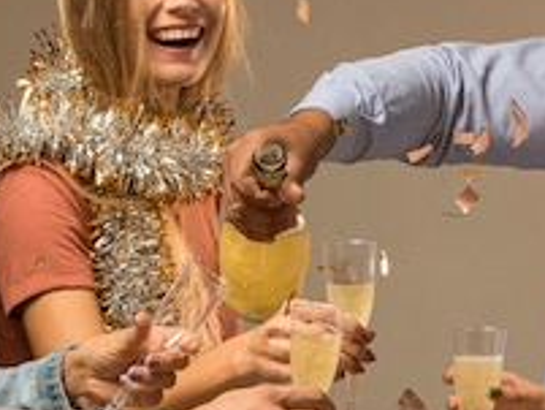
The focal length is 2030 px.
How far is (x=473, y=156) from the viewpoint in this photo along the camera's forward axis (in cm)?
272

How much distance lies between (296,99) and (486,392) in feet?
6.14

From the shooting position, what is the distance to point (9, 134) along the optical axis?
2.61 m

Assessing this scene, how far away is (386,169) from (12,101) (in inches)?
60.1

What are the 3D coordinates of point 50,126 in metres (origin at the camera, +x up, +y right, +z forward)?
(0.10, -0.29, 2.61)

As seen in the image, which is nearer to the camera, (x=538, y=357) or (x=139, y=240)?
(x=139, y=240)

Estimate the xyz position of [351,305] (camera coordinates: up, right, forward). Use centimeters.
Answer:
(-12, 9, 235)

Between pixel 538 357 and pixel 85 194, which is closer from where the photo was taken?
pixel 85 194

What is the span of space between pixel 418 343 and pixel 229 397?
6.13 ft

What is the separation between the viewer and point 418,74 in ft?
8.80

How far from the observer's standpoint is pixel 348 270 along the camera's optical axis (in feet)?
7.62

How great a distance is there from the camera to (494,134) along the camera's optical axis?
2.71 m

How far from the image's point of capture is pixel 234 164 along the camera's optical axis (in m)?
2.48

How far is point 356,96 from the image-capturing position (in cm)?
265

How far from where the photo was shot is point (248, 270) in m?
2.46

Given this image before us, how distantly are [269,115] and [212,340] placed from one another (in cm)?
141

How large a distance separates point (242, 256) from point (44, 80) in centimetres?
42

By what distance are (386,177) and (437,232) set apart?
0.15 m

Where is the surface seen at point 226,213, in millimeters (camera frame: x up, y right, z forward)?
(-10, -57, 2521)

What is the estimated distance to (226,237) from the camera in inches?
98.0
